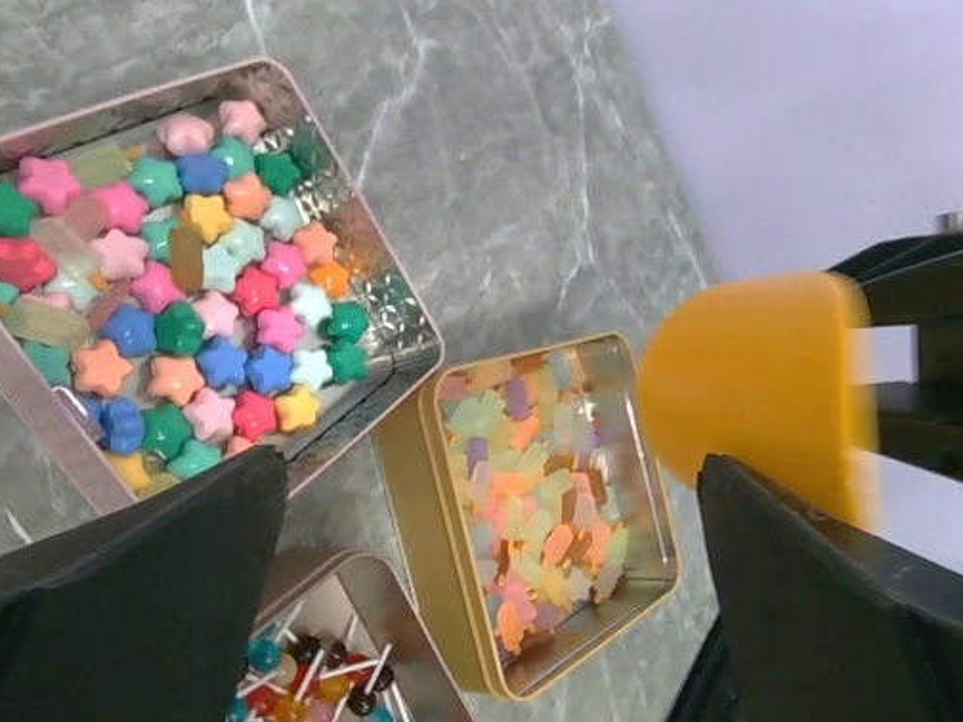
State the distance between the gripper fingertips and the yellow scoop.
roughly 6.0 centimetres

